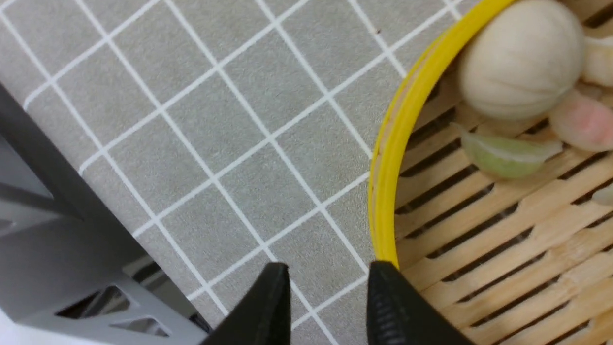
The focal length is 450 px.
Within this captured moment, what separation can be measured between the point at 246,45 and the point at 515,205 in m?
0.161

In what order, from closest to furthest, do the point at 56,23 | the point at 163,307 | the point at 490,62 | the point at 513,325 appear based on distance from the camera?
the point at 490,62 → the point at 513,325 → the point at 56,23 → the point at 163,307

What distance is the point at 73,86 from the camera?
251mm

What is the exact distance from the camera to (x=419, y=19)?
23.6 centimetres

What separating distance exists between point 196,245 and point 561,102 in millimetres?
197

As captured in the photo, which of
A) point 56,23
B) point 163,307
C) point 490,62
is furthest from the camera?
point 163,307

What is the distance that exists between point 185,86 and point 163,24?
0.035m

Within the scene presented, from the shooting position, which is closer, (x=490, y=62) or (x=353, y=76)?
(x=490, y=62)

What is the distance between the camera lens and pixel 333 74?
24.1 centimetres

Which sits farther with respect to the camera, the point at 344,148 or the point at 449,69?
the point at 344,148

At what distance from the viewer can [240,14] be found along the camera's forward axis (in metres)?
0.242

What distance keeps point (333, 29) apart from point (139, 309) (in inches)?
10.00

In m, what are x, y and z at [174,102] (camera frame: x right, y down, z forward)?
(-0.072, -0.039, 0.248)

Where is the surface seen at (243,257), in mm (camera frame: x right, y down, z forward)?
(-35, 48, 251)

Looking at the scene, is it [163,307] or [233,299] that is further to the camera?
[163,307]

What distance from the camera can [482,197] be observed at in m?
0.214

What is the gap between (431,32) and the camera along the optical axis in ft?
0.774

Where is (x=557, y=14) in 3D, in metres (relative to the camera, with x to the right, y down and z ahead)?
(0.096, -0.060, 0.170)

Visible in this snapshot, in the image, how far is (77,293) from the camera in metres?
0.375

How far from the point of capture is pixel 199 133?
24.8 centimetres

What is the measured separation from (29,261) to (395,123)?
13.37 inches

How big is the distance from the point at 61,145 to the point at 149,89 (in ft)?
0.196

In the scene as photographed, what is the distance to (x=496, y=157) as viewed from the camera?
0.194 metres
